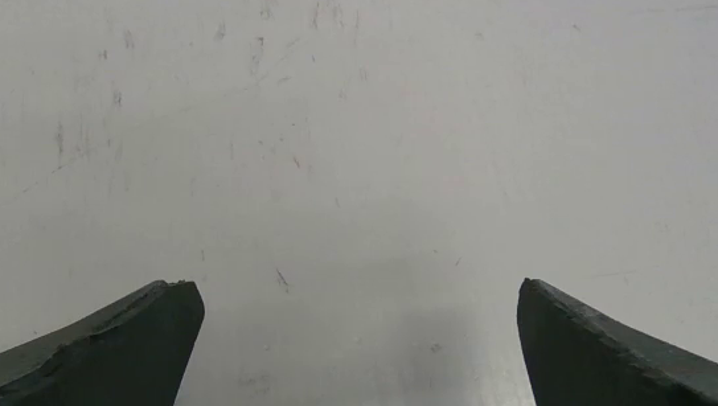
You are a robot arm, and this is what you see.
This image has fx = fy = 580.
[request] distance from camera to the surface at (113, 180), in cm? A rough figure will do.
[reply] 22
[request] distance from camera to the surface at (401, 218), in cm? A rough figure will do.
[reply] 22
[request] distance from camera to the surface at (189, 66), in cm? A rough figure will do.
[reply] 24
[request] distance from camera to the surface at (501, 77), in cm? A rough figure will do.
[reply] 24
